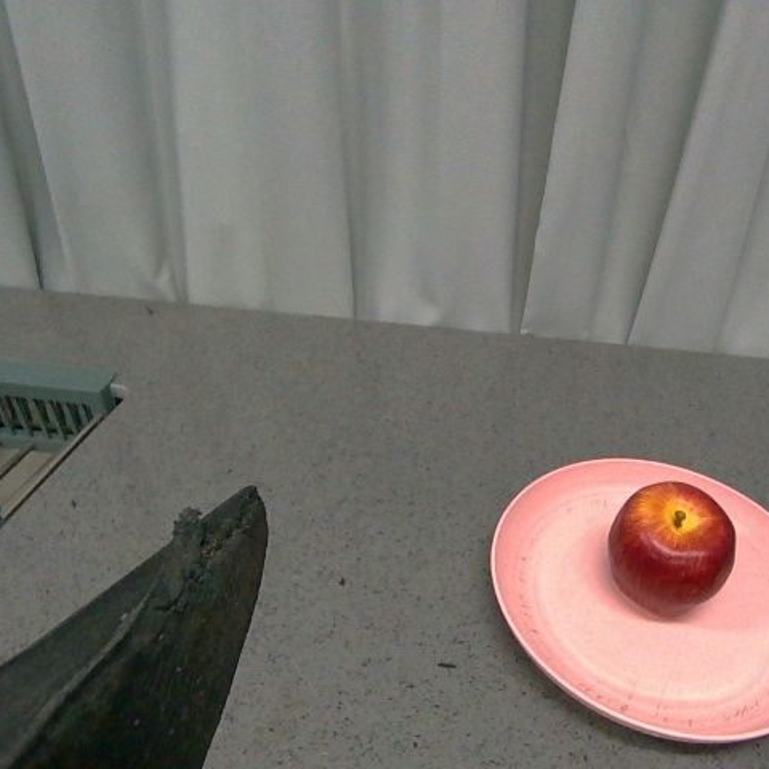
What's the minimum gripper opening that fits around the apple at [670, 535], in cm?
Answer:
It's about 7.5 centimetres across.
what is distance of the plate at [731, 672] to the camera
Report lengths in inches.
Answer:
15.4 inches, roughly.
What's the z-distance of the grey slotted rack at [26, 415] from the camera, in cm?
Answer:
64.8 centimetres.
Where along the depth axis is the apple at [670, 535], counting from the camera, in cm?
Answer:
Looks like 39.3 centimetres.
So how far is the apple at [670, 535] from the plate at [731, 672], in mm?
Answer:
Just about 92 millimetres.
